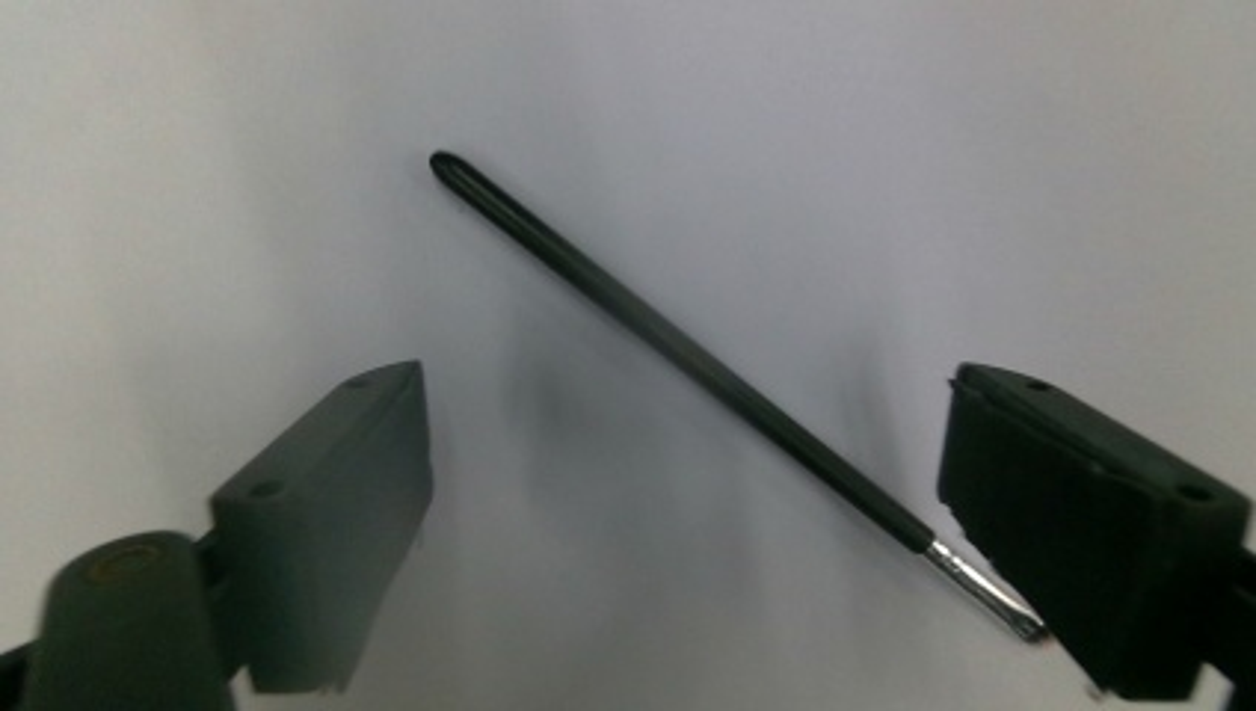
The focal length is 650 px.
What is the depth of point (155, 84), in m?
0.11
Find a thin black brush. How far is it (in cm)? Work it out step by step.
Pixel: (682, 356)
Opposite edges: (433, 155), (1043, 635)
Apparent size = √((1043 − 433)² + (635 − 155)²) = 776 px
True size ≈ 15.2 cm
Depth = focal length × true size / apparent size = 650 × 15.2 / 776 = 12.7 cm
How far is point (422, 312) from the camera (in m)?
0.12
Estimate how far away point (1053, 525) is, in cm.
7.2
